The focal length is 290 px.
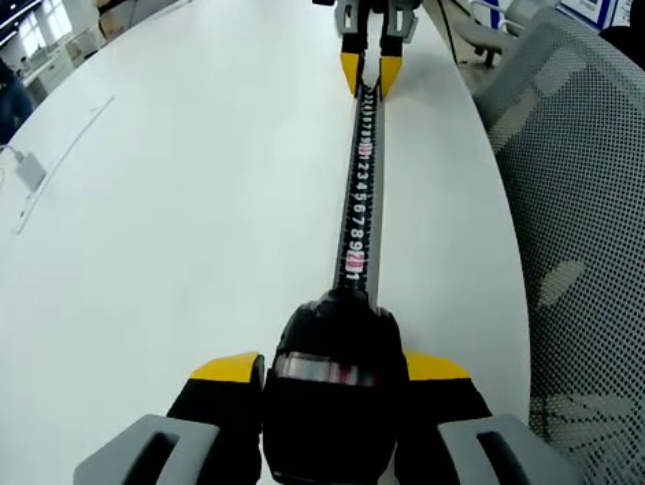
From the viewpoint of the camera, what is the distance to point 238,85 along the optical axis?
325mm

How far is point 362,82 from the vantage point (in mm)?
276

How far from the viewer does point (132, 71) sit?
0.44m

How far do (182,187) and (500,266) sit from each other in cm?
27.0

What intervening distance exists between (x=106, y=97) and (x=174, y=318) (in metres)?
0.49

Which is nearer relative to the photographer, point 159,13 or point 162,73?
point 162,73

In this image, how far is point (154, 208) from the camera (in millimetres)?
229

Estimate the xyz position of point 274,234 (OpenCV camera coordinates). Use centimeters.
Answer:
(-3.4, -0.5, 20.7)

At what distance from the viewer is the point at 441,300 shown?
0.17 meters

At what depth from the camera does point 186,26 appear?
56.3cm

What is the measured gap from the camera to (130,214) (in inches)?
8.99

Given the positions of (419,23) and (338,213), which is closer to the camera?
(338,213)

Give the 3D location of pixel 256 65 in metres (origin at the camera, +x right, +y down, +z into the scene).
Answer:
(-0.099, -0.253, 0.354)

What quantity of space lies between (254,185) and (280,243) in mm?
62

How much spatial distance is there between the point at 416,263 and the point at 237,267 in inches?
4.81

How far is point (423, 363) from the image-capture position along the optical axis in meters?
0.10

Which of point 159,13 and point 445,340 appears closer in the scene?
point 445,340
